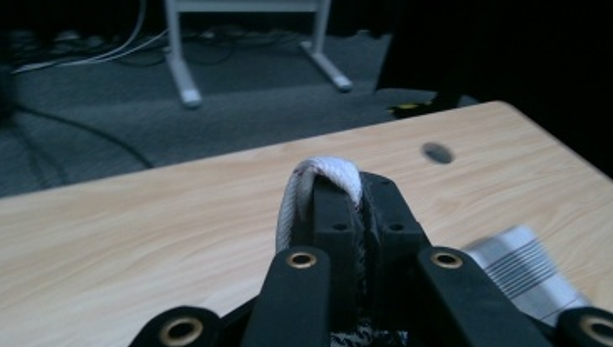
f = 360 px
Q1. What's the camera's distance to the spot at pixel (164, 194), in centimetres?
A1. 39.9

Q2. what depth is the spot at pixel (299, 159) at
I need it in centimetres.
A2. 47.5

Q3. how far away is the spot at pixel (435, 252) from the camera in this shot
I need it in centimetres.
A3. 7.2

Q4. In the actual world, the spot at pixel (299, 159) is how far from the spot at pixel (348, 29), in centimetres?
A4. 201.8

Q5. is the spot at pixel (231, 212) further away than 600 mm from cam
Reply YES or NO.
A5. NO

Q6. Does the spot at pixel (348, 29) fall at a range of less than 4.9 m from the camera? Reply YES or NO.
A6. YES

